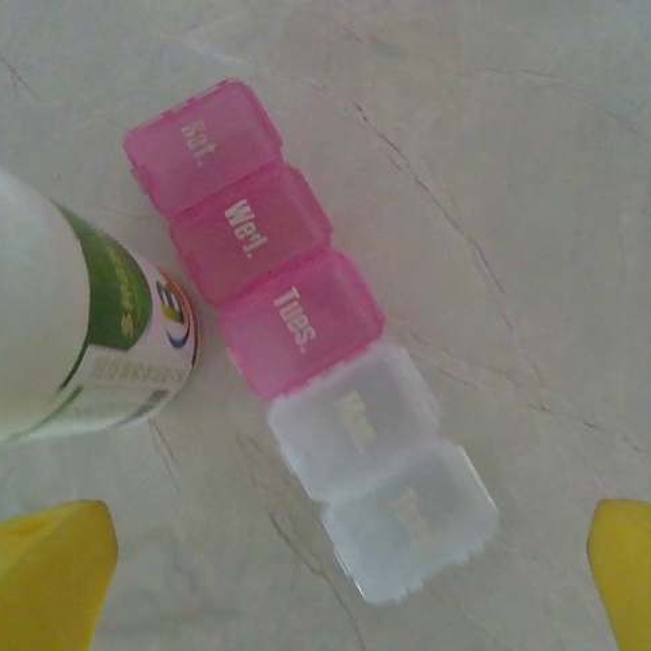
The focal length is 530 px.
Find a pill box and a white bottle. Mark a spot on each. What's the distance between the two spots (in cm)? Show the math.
Pill box: at (217, 136), depth ≈ 14.7 cm
White bottle: at (54, 332), depth ≈ 8.6 cm
Difference in the image plane ≈ 5.5 cm
Depth difference = 14.7 − 8.6 = 6.1 cm
Straight-line distance = √(difference in the image plane² + depth difference²) = √(5.5² + 6.1²) = 8.2 cm
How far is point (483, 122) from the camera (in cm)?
17.1
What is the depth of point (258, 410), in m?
0.16
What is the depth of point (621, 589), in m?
0.08
